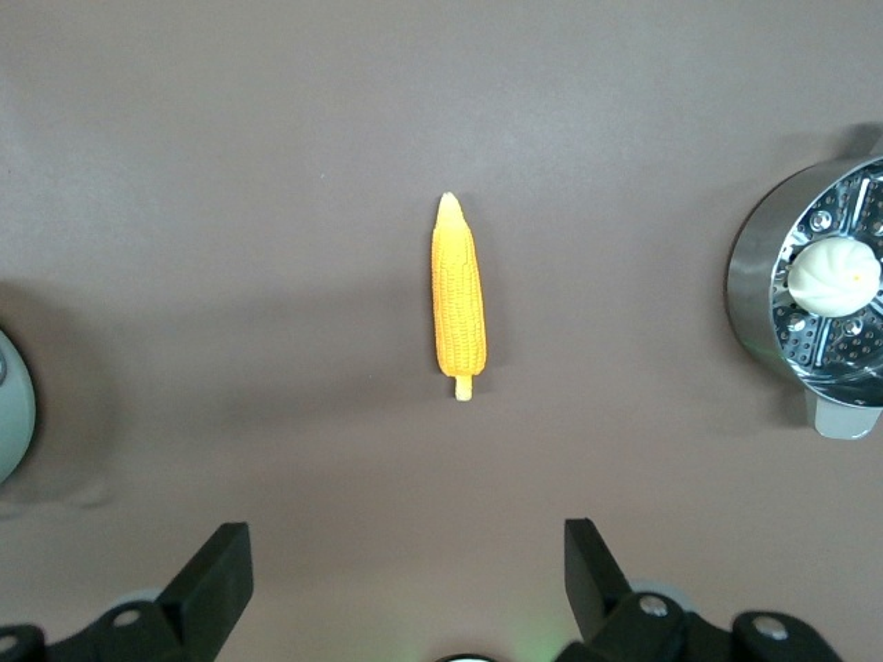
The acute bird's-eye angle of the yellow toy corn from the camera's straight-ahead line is 7 deg.
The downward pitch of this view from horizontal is 76 deg.
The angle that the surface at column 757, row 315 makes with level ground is 82 deg.
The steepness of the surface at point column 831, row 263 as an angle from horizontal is 31 deg.
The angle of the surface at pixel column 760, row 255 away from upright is 8 deg.
